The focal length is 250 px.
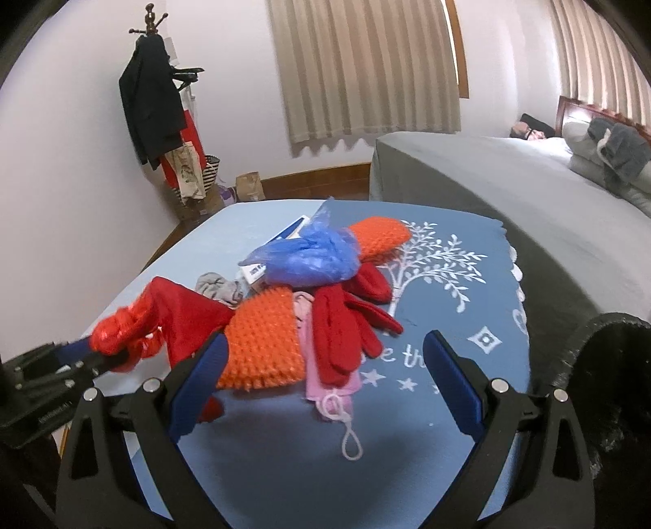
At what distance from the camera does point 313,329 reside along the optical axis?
181mm

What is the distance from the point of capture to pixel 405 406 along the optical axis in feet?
0.523

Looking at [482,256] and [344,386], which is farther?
[482,256]

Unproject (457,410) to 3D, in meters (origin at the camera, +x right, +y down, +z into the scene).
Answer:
(0.047, 0.052, 0.070)

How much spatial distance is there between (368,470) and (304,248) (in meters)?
0.188

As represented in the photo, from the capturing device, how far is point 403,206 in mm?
416

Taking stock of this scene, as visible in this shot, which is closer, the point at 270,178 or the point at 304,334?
the point at 304,334

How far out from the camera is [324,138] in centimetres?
190.8

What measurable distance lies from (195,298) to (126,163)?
145.1cm

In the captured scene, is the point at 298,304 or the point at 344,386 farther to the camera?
the point at 298,304

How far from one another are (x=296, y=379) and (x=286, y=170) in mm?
2141

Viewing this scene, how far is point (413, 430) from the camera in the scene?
0.142 meters

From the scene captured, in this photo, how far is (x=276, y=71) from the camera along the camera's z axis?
1513 millimetres

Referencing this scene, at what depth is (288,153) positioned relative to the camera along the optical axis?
195.7cm

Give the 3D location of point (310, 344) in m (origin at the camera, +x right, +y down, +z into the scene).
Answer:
(-0.013, 0.059, 0.183)

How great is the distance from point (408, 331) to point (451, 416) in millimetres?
92

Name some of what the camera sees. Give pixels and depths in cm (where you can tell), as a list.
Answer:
- coat rack (150, 20)
- pink mask (329, 390): 16.1 cm
- dark blue cloth (446, 304): 23.3 cm
- black bag (609, 387)
- knotted blue plastic bag (313, 261): 21.4 cm
- grey bed (509, 195): 54.2 cm

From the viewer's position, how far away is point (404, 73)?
1.516 metres
